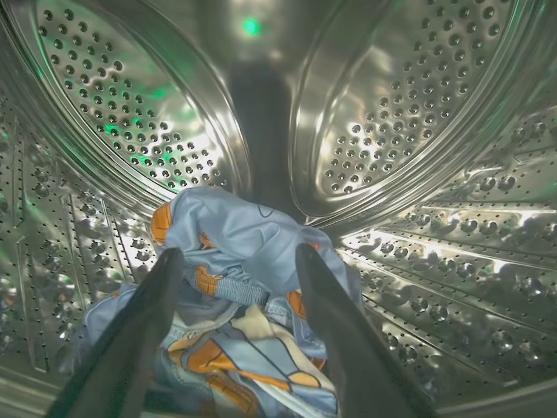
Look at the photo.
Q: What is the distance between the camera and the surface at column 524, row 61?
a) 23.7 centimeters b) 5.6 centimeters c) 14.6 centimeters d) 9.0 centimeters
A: a
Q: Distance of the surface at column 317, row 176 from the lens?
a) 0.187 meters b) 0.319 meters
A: b
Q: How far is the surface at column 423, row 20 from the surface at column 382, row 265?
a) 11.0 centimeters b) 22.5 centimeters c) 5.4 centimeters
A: b
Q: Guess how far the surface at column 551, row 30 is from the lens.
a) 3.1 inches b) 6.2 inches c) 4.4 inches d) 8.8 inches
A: d
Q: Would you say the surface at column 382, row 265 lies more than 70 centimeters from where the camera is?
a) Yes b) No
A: b
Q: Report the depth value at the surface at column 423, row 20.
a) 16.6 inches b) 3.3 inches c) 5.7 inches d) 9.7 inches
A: d
